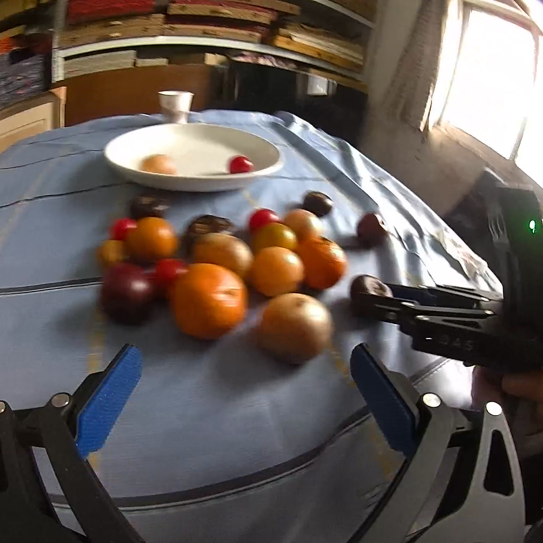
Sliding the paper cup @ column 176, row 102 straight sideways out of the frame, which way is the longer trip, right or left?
right
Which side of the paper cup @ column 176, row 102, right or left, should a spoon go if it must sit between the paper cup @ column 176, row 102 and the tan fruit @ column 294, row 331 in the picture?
right
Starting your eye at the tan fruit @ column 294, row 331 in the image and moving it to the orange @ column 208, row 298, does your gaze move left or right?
left
